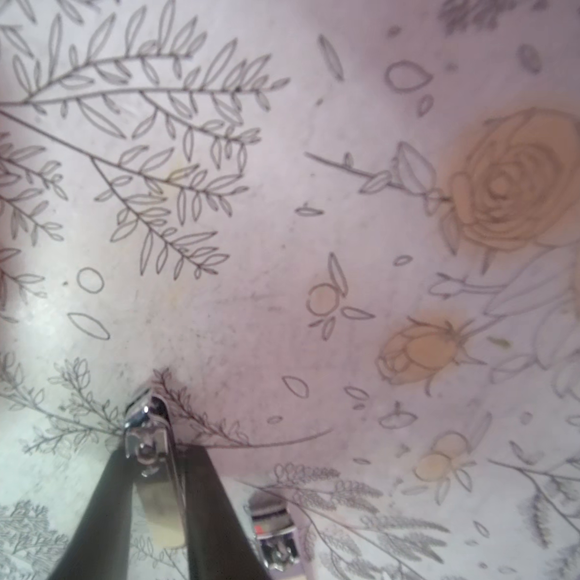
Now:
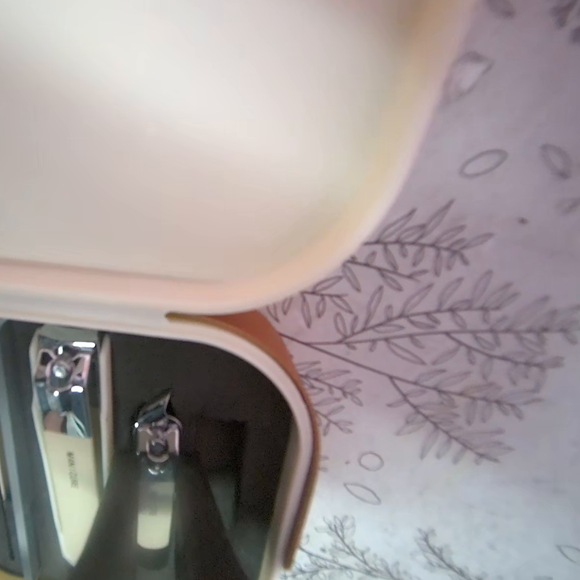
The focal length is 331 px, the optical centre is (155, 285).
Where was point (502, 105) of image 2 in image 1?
out of view
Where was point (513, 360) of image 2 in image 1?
[212, 133]
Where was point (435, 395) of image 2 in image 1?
[142, 184]
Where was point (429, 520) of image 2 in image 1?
[162, 356]
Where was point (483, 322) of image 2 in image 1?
[175, 77]
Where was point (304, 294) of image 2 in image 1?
out of view
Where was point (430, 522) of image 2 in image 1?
[164, 360]
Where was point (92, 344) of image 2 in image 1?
out of view
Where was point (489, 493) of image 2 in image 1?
[213, 316]
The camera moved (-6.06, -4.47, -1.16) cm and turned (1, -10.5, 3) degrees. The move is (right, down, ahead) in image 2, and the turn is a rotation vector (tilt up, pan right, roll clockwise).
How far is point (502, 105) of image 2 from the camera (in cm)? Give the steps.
Same point in image 1: out of view, so can't triangulate
Depth by eye ~ 6.1 cm
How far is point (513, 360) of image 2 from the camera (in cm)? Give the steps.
Same point in image 1: (212, 133)
Lens distortion: small, but non-square pixels can throw off triangulation
Depth by eye ~ 7.6 cm
